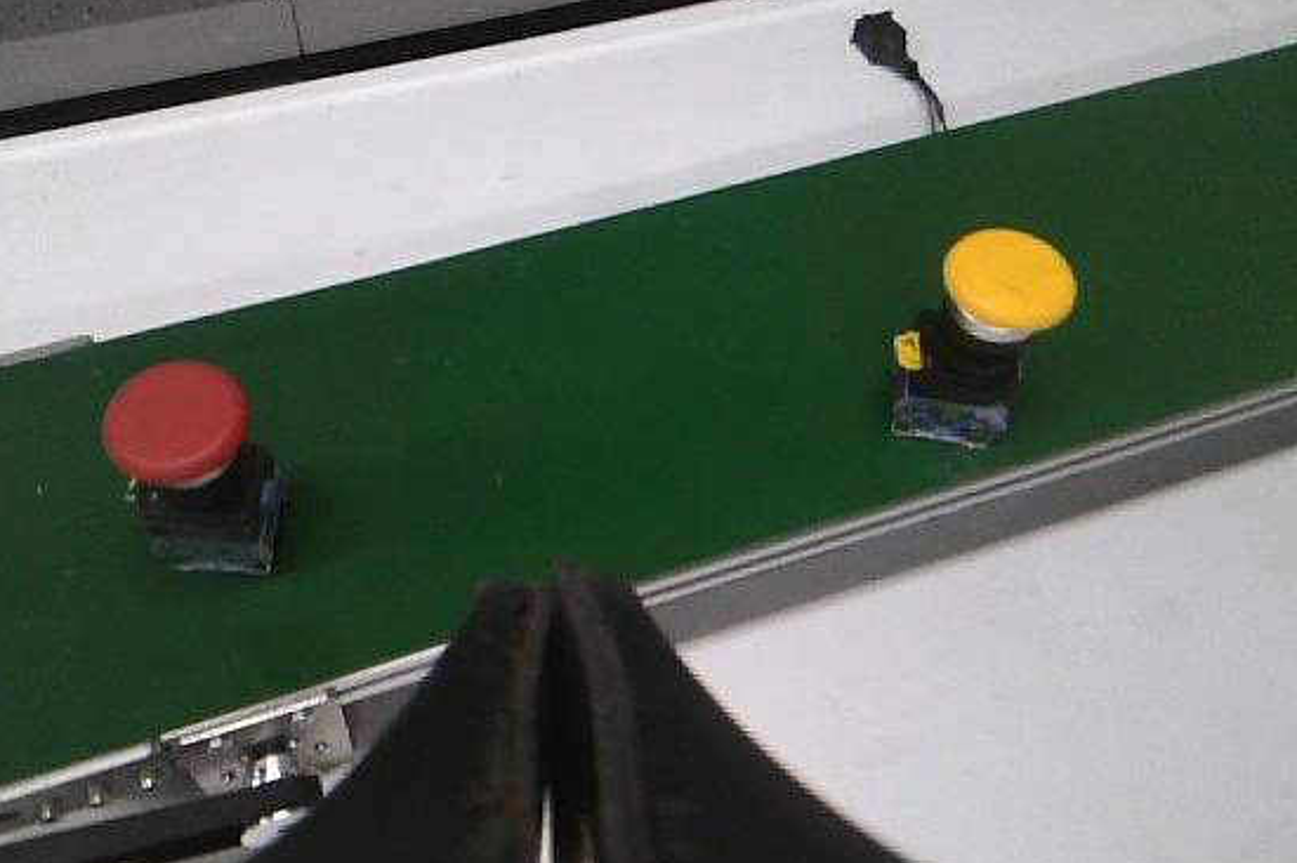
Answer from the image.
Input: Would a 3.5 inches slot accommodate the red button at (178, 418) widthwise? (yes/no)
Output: yes
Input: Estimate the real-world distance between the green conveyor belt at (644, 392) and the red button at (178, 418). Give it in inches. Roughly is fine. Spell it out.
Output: six inches
